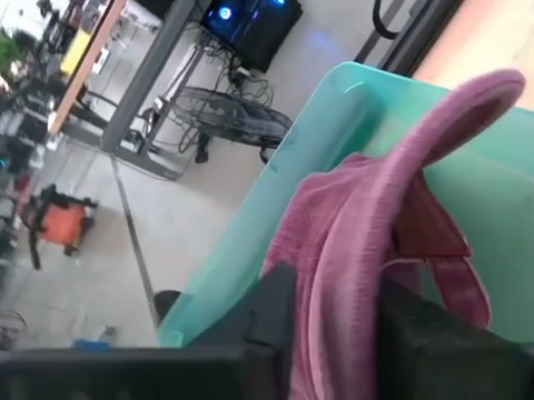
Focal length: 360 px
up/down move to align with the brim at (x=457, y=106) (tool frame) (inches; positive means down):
-1.9
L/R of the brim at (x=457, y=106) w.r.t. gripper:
right
